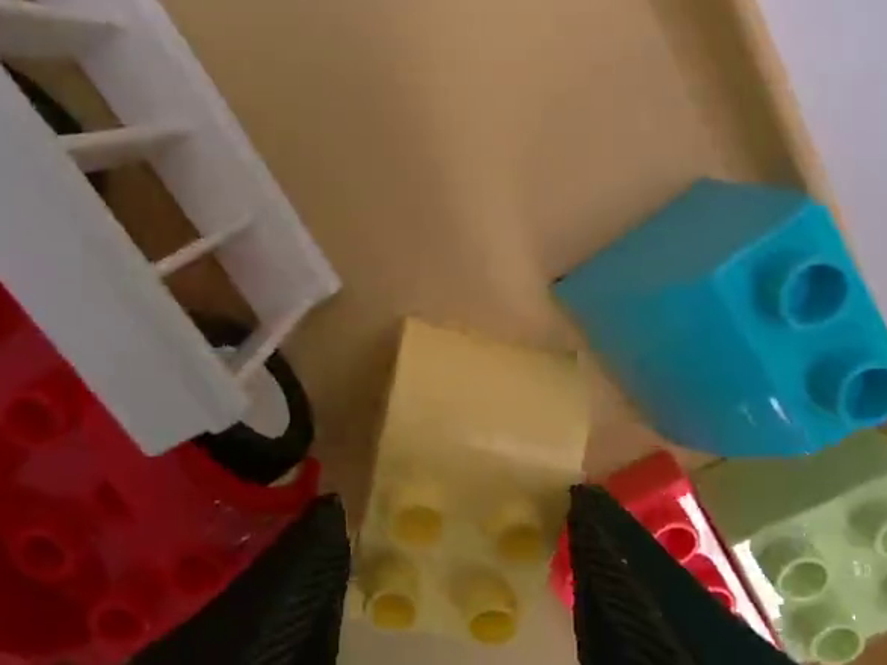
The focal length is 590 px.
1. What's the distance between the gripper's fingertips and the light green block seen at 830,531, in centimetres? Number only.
6.2
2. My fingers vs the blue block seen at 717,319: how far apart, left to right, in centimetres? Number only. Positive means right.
+3.3
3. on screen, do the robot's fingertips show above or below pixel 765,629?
Above.
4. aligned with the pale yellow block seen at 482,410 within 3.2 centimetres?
Yes.
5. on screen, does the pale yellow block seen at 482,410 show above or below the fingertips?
Above.
